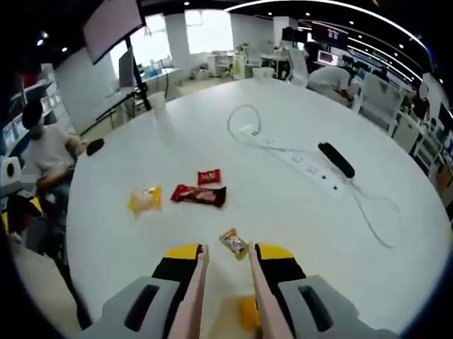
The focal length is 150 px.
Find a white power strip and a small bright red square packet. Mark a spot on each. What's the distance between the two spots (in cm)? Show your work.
White power strip: pixel (301, 162), depth ≈ 29.6 cm
Small bright red square packet: pixel (211, 176), depth ≈ 27.2 cm
Gap in the image plane ≈ 19.0 cm
Depth gap = 29.6 − 27.2 = 2.4 cm
Distance = √(gap in the image plane² + depth gap²) = √(19.0² + 2.4²) = 19.2 cm
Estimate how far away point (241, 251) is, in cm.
18.9
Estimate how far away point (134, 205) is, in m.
0.229
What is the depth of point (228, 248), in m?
0.196
